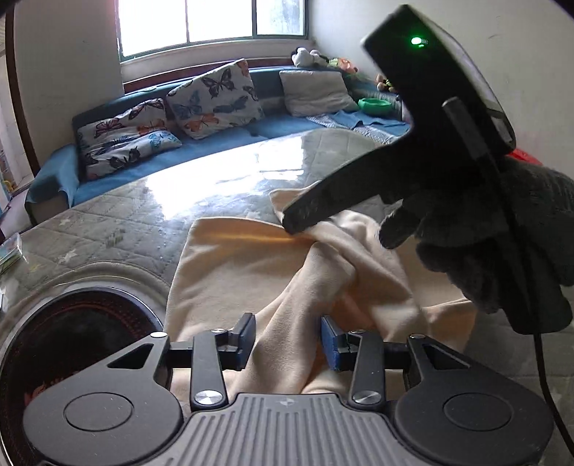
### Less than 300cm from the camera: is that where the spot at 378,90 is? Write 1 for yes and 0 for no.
1

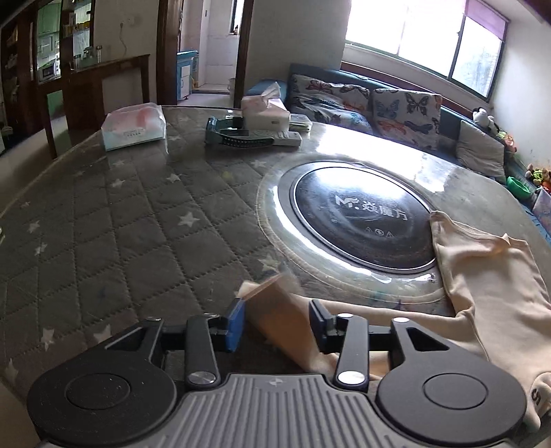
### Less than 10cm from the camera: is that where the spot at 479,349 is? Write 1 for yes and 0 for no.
0

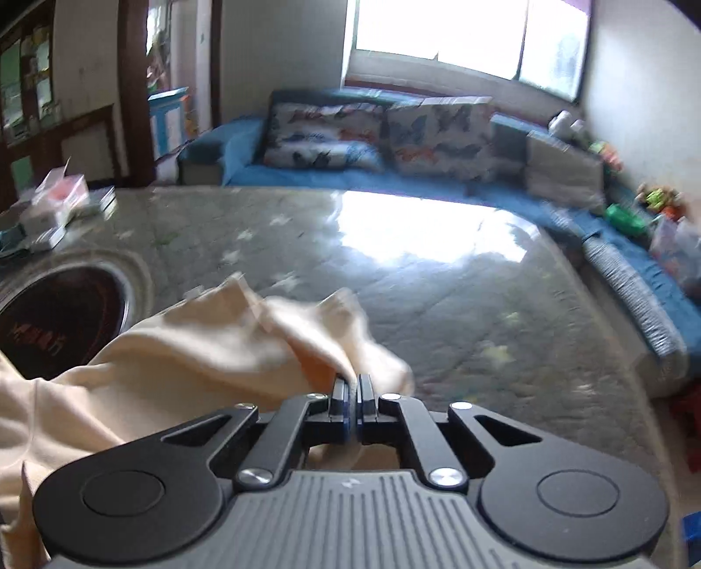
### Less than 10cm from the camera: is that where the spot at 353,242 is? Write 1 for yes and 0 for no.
0

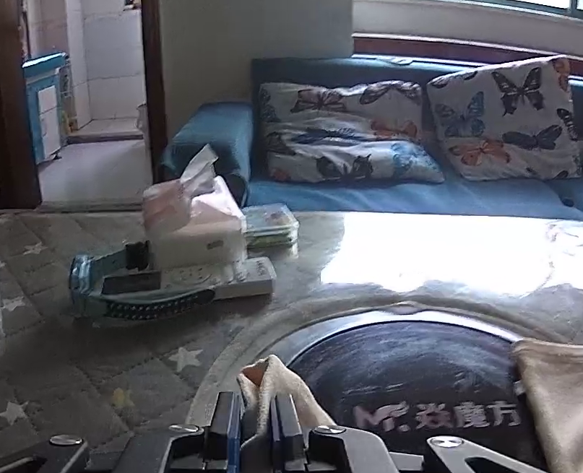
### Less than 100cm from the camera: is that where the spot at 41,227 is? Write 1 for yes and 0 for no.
1

